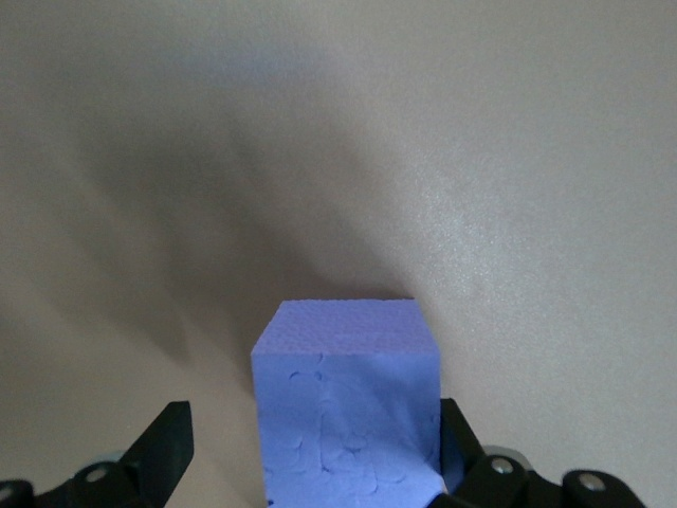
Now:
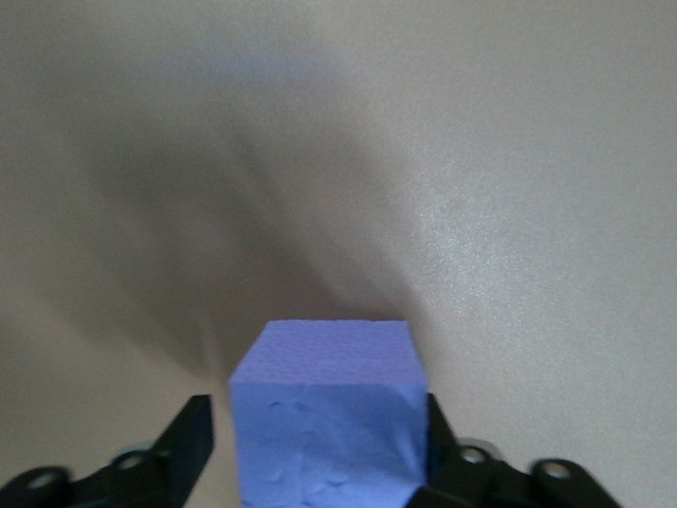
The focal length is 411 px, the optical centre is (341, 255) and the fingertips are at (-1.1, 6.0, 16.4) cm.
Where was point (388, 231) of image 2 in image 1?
[395, 212]
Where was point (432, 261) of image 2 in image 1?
[437, 242]
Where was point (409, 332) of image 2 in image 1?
[419, 309]
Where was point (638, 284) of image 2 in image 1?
[637, 261]
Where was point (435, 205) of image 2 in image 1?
[440, 187]
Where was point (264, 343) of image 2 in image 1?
[280, 320]
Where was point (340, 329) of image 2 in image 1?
[352, 307]
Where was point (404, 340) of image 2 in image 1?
[415, 316]
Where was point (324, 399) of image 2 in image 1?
[342, 368]
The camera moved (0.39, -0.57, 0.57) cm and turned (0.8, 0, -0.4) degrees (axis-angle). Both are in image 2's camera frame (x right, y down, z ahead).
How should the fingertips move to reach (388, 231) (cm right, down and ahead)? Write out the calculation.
In image 1: (395, 212)
Lens distortion: small
Without the rotation = (395, 212) rotated by (-0.8, 0, 0.4) degrees = (395, 218)
Shift in y = 218 − 231 = -13 px
Pixels from centre = 218 − 255 = -37 px
Depth = (focal length × move down − pixels from centre × move ahead) / shift = (411 × (-0.57) − (-37) × 0.57) / (-13) = (-234.27 − (-21.09)) / (-13) = -213.18 / (-13) = 16.4 cm
Right of the camera = (x − centre x) × depth / focal length = (388 − 341) × 16.4 / 411 = 1.9 cm
Down from the camera = (y − centre y) × depth / focal length = (231 − 255) × 16.4 / 411 = -1.0 cm
Offset = (right, down, depth) − fingertips = (1.9, -1.0, 16.4) − (-1.1, 6.0, 16.4) = (3.0, -7.0, 0.0) cm
Between the fingers? no
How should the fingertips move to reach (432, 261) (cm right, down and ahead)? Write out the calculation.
In image 1: (437, 242)
Lens distortion: small
Without the rotation = (437, 242) rotated by (-0.8, 0, 0.4) degrees = (437, 248)
Shift in y = 248 − 261 = -13 px
Pixels from centre = 248 − 255 = -7 px
Depth = (focal length × move down − pixels from centre × move ahead) / shift = (411 × (-0.57) − (-7) × 0.57) / (-13) = (-234.27 − (-3.99)) / (-13) = -230.28 / (-13) = 17.7 cm
Right of the camera = (x − centre x) × depth / focal length = (432 − 341) × 17.7 / 411 = 3.9 cm
Down from the camera = (y − centre y) × depth / focal length = (261 − 255) × 17.7 / 411 = 0.3 cm
Offset = (right, down, depth) − fingertips = (3.9, 0.3, 17.7) − (-1.1, 6.0, 16.4) = (5.0, -5.7, 1.3) cm
Between the fingers? no
